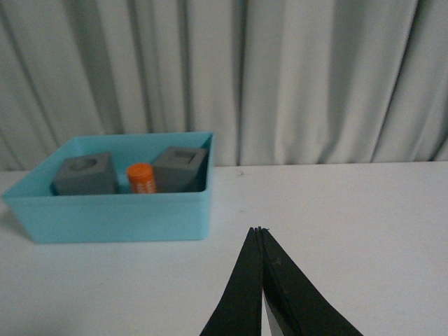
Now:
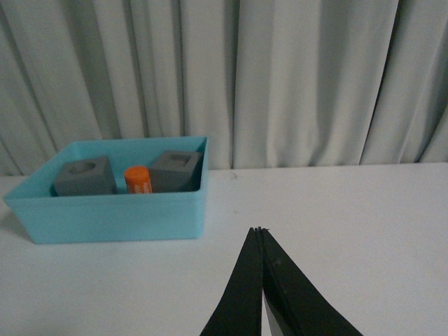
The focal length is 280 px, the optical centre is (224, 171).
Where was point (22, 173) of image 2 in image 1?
[24, 168]
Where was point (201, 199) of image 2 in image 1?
[206, 198]
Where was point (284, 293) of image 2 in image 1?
on the gripper
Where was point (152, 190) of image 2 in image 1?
[156, 189]
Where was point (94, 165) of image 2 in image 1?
[95, 162]
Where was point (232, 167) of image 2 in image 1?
[238, 164]
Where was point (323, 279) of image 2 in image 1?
[334, 285]
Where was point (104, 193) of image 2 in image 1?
[106, 191]
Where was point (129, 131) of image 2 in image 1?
[132, 127]
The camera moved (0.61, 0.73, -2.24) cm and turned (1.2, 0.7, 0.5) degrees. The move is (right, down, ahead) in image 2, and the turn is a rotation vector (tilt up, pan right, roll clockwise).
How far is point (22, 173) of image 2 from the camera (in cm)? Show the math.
In image 1: (24, 168)
Lens distortion: small
Without the rotation = (24, 168) rotated by (-1.2, -0.7, -0.5) degrees = (19, 176)
Parallax in x = 19 - 22 = -3 px, too small to triangulate
Estimated depth ≈ 71.8 cm
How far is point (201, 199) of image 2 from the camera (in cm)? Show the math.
In image 1: (206, 198)
Lens distortion: small
Without the rotation = (206, 198) rotated by (-1.2, -0.7, -0.5) degrees = (203, 204)
Parallax in y = 204 - 199 = 5 px, too small to triangulate
Estimated depth ≈ 45.1 cm
